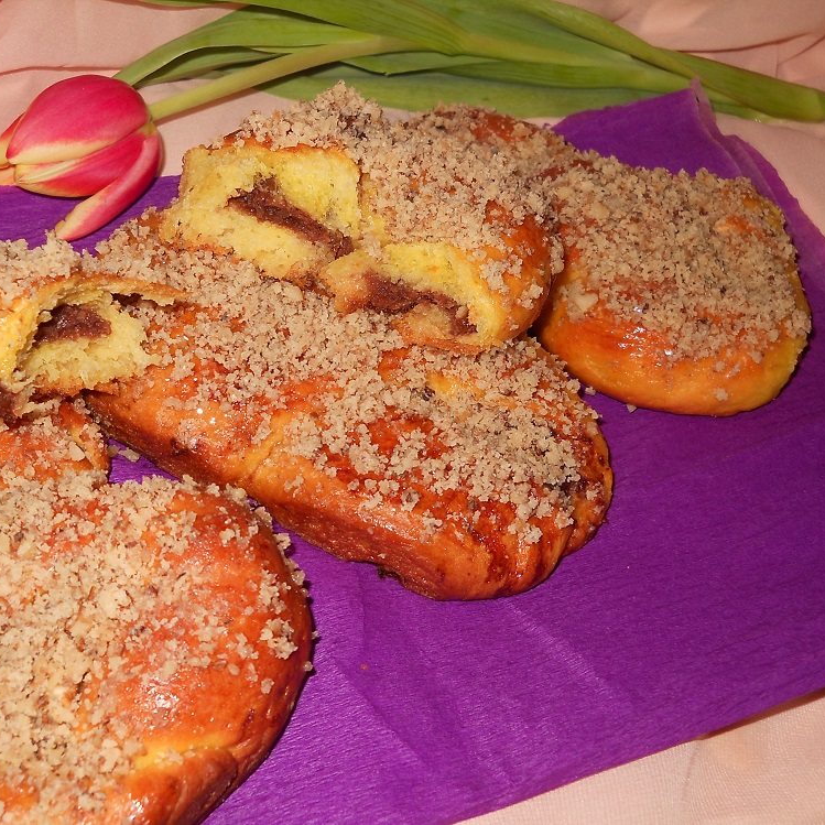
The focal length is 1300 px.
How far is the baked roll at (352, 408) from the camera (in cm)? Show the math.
Opposite edges: (98, 266), (600, 435)
Actual span ≈ 15.1 cm
Span in pixels = sqrt((600 - 98)^2 + (435 - 266)^2) = 530 px
Distance = focal length * actual span / span in pixels = 1300 * 15.1 / 530 = 37.0 cm
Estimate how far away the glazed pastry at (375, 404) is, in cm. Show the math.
Opposite edges: (98, 265), (604, 437)
Actual span ≈ 15.2 cm
Span in pixels = sqrt((604 - 98)^2 + (437 - 265)^2) = 534 px
Distance = focal length * actual span / span in pixels = 1300 * 15.2 / 534 = 37.0 cm
